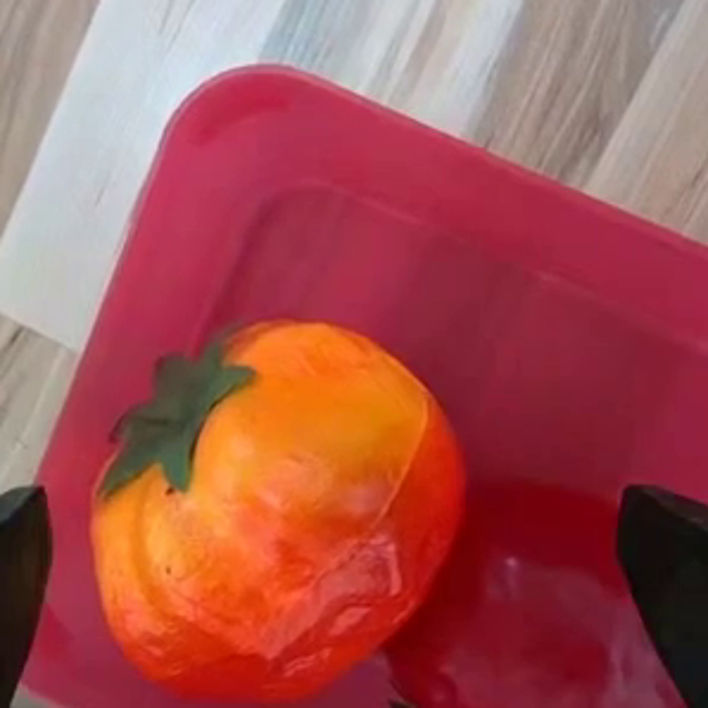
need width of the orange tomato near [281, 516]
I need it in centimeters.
Approx. 6.3 centimeters.
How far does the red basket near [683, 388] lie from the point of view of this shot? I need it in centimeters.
Approx. 19.6 centimeters.
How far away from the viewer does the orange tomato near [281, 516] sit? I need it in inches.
Approx. 4.9 inches.
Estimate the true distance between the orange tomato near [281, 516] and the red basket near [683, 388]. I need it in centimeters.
Approx. 12.8 centimeters.
